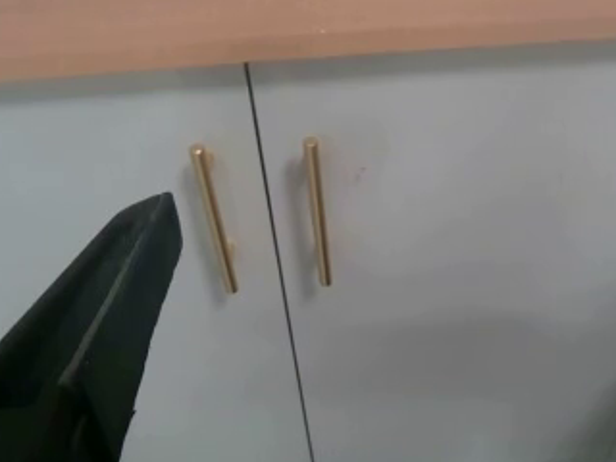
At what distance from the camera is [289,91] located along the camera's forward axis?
427mm

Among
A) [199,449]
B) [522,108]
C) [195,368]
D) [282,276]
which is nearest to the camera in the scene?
[522,108]

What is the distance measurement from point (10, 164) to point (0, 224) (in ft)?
0.190

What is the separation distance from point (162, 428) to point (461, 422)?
1.130 ft

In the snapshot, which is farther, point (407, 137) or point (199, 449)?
point (199, 449)

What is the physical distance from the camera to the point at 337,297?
1.887 feet

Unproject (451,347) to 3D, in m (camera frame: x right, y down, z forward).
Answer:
(0.149, 0.120, 0.638)

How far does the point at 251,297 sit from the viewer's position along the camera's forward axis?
565 millimetres

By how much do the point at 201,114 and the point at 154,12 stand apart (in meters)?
0.071

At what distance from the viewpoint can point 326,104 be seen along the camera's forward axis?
43.6 cm

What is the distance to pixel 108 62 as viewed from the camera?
394mm

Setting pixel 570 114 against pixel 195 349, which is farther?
pixel 195 349

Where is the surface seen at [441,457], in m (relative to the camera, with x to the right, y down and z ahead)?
(0.174, 0.293, 0.796)

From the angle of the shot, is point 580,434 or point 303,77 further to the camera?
point 580,434

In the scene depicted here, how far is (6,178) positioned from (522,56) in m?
0.367

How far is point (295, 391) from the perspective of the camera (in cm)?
67.1

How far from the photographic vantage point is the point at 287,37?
0.385 metres

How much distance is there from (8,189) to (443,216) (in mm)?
328

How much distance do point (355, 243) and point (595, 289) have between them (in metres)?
0.258

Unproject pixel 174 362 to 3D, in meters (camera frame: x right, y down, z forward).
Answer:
(-0.127, 0.126, 0.616)

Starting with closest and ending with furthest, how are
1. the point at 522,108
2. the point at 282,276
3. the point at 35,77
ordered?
the point at 35,77, the point at 522,108, the point at 282,276

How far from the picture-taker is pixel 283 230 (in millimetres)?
514

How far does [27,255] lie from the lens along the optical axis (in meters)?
0.508
